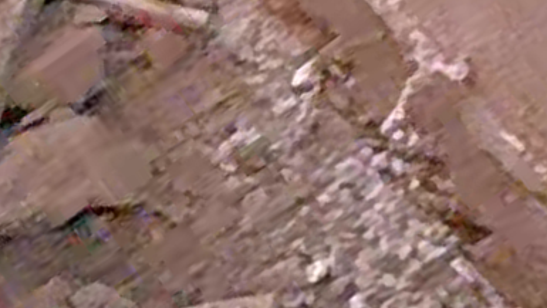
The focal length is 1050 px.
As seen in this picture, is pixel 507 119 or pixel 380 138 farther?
pixel 380 138

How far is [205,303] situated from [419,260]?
5.62 inches

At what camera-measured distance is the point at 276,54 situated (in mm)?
734

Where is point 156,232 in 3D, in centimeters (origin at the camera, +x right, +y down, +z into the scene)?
(-7.7, 5.2, 69.7)

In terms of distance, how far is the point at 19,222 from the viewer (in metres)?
0.664

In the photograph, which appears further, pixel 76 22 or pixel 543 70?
pixel 76 22

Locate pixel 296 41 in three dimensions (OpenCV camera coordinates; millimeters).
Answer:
(16, -78, 738)

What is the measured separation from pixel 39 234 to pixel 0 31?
0.134 metres

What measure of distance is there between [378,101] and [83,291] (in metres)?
0.236

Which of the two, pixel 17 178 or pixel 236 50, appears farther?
pixel 236 50

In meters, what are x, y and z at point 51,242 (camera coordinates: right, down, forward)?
(-0.144, 0.057, 0.674)

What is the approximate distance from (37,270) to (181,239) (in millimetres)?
97

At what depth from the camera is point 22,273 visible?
66.6 cm

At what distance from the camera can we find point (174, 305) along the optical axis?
2.263 ft

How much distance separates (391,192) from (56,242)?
22.4cm

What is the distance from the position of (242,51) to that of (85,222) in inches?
6.35

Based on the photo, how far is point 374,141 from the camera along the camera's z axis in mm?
722

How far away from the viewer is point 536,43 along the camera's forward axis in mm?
495

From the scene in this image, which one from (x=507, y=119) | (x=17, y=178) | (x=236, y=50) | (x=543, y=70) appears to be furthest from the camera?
(x=236, y=50)

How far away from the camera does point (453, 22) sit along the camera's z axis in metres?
0.548

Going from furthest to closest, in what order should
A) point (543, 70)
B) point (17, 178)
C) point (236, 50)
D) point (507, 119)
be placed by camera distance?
point (236, 50) > point (17, 178) > point (507, 119) > point (543, 70)

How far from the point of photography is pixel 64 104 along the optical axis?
26.87 inches

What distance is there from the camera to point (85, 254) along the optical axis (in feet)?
2.233
